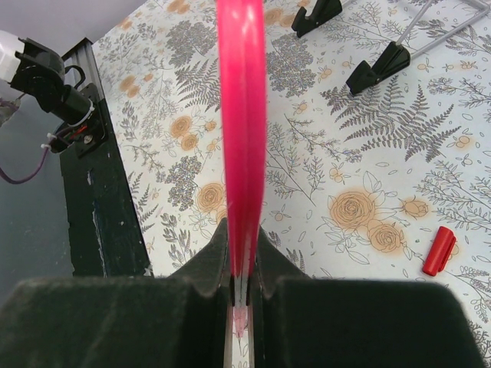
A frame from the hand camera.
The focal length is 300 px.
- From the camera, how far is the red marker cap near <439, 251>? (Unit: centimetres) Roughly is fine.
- Approximately 25 centimetres.
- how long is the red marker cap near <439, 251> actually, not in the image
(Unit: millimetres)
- Somewhere around 43 millimetres.
